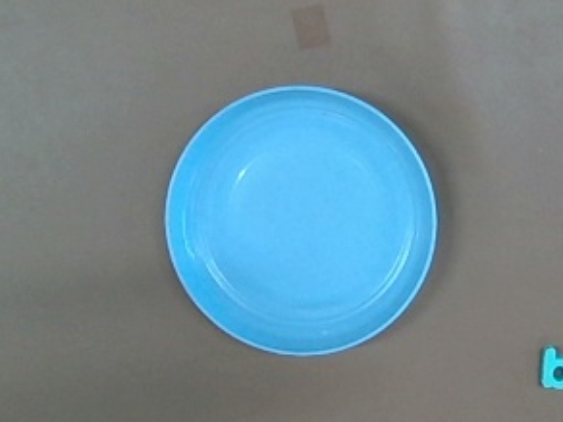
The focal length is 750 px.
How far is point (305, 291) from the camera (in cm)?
56.7
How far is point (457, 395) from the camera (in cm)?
58.1
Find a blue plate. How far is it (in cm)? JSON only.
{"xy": [301, 205], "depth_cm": 55.9}
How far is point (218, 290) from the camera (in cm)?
56.1
